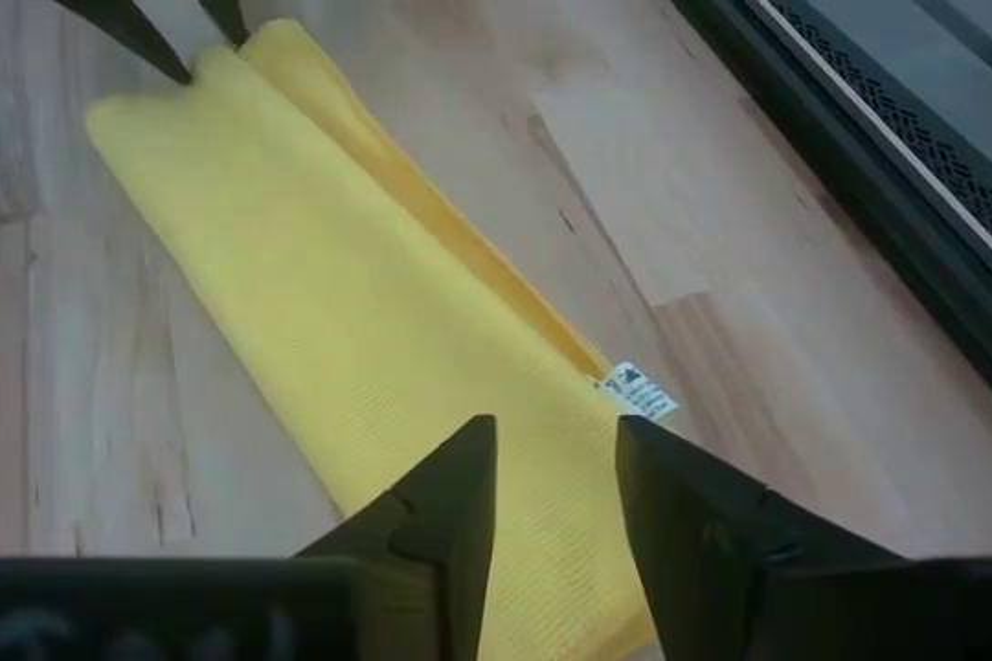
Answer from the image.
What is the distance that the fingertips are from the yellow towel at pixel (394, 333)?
11.8 centimeters from the fingertips.
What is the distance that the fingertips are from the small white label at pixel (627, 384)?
10.2 centimeters from the fingertips.
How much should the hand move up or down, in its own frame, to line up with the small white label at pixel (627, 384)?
Move the gripper 3.3 centimeters down.
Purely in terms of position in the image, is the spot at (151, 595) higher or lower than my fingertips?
In the image, the spot at (151, 595) appears lower than the fingertips.
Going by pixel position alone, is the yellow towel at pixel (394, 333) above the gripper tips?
Yes.
